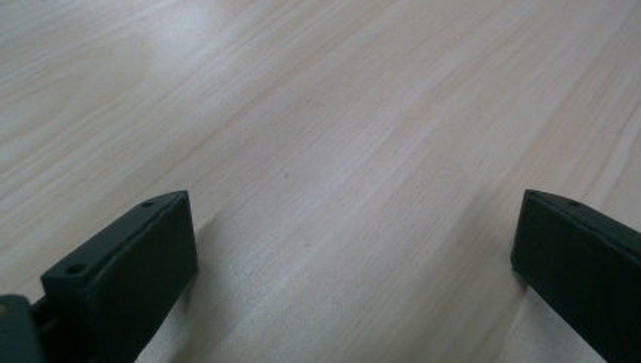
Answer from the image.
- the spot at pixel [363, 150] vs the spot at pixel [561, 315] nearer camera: The spot at pixel [561, 315].
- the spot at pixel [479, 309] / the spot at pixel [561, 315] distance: 25 mm.
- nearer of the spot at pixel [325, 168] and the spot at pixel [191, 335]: The spot at pixel [191, 335].
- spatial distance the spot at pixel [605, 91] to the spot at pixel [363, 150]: 101 mm.
